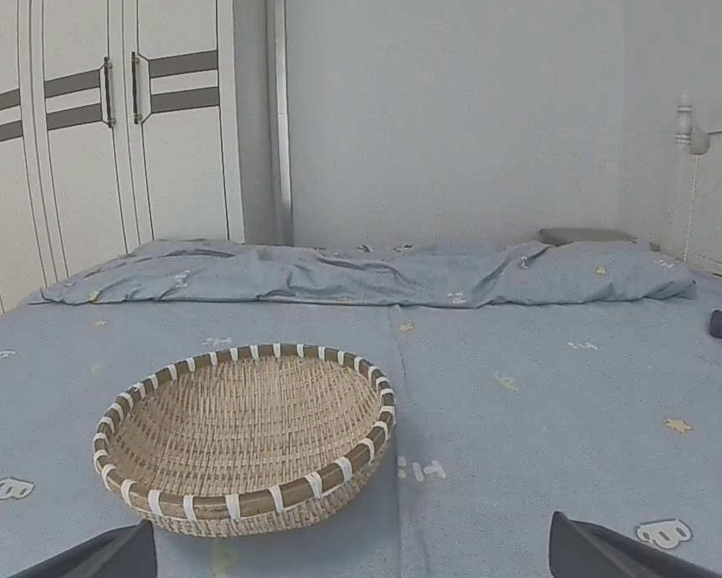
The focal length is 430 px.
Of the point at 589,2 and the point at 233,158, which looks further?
the point at 589,2

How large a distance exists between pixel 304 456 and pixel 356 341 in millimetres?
302

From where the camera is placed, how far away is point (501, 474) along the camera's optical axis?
383 mm

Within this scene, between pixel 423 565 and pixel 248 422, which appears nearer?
pixel 423 565

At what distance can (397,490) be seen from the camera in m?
0.36

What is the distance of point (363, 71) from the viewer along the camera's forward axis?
1.74 metres

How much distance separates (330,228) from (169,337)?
49.96 inches

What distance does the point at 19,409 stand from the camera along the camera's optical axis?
47.8 cm

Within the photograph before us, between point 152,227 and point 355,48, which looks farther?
point 355,48

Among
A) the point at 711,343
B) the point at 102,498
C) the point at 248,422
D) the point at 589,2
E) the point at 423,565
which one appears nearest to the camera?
the point at 423,565

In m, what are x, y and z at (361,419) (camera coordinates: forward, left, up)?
(0.425, -0.001, -0.131)

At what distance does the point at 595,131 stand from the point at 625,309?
1312mm

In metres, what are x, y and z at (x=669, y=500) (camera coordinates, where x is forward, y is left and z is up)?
(0.325, -0.290, -0.193)

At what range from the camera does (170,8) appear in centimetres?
120.1

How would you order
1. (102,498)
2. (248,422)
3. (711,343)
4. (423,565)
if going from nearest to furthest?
(423,565) < (102,498) < (248,422) < (711,343)

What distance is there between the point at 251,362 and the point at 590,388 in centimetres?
44.7

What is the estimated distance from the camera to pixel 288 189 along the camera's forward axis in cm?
185.5

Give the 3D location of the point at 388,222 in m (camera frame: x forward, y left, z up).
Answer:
(1.909, -0.120, 0.297)

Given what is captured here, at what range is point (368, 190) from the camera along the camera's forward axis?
1.87m

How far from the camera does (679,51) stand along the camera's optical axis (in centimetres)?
126.8

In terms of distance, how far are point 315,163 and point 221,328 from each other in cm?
124.5

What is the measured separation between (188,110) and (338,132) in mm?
695

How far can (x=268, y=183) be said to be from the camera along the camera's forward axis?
1.79 meters
